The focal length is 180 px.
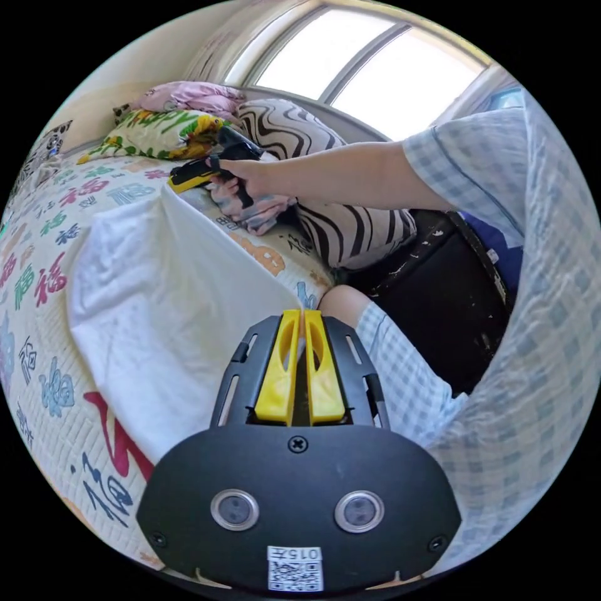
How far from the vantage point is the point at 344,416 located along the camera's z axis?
62mm

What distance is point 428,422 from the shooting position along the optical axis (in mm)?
151

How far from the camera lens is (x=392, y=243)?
1.178 ft

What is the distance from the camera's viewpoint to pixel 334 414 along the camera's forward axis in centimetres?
6.0

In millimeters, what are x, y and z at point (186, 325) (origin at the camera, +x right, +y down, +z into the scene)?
(-144, 22, 186)

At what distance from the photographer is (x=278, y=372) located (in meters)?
0.077

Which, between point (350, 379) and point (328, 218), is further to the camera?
point (328, 218)

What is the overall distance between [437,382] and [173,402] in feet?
1.028

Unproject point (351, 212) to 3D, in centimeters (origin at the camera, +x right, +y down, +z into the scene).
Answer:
(9.7, -19.3, 32.5)

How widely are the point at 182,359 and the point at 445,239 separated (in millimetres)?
527

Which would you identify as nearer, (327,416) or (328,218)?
(327,416)

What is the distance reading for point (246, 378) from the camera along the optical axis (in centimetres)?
7.2

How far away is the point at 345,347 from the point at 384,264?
379mm

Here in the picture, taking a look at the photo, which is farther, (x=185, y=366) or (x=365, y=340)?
(x=365, y=340)

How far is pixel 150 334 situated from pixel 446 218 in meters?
0.605

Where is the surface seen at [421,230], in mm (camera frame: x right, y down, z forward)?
(305, -198, 375)

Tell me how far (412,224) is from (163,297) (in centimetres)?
52.2

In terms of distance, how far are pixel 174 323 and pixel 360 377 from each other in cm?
21.4

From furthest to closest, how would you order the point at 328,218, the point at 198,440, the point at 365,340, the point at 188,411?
the point at 328,218 → the point at 365,340 → the point at 188,411 → the point at 198,440

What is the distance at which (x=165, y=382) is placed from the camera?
0.141m

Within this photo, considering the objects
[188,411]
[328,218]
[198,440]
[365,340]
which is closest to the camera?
[198,440]

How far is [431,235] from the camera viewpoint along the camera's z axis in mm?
347

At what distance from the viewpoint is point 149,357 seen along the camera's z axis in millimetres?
145
